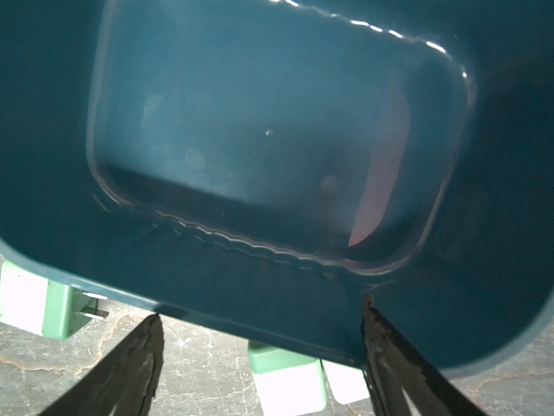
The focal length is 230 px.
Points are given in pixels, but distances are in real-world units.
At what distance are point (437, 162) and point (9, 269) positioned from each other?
0.27 meters

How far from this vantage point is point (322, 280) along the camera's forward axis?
0.483ft

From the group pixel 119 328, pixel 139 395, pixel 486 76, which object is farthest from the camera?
pixel 119 328

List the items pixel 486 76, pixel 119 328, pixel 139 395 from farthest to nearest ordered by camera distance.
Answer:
pixel 119 328, pixel 486 76, pixel 139 395

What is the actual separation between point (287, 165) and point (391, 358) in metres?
0.10

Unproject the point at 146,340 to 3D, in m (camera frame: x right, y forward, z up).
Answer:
(-0.047, 0.081, -0.045)

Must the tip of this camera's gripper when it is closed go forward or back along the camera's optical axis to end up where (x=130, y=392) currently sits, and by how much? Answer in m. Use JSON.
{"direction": "back", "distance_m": 0.018}

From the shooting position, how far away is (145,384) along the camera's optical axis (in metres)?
0.08

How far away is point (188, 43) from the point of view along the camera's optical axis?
0.14 meters

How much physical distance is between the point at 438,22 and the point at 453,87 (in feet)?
0.12

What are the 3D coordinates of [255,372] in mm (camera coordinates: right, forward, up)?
(-13, 141, -92)

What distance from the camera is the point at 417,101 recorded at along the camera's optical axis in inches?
5.89

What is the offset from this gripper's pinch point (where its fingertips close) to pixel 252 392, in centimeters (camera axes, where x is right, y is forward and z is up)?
(-1.2, 7.5, -7.6)

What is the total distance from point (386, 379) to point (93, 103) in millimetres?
197

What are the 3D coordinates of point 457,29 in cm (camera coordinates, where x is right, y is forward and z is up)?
(9.8, 13.3, 9.0)

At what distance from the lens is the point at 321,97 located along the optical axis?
14.7 centimetres

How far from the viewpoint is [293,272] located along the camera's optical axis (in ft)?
0.48

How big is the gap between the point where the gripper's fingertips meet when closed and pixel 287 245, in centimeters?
6.7

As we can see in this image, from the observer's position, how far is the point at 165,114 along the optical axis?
14.2 cm

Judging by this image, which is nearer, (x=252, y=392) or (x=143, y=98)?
(x=143, y=98)

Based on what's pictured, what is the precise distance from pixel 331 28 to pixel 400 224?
0.12 m

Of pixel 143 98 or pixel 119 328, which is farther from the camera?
pixel 119 328

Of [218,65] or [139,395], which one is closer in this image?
[139,395]

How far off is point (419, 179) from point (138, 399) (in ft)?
0.58

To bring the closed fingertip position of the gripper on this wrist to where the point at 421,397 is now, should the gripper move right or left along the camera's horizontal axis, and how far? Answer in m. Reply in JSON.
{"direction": "right", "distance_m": 0.049}

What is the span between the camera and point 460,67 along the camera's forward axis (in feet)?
0.47

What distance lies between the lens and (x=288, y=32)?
141 mm
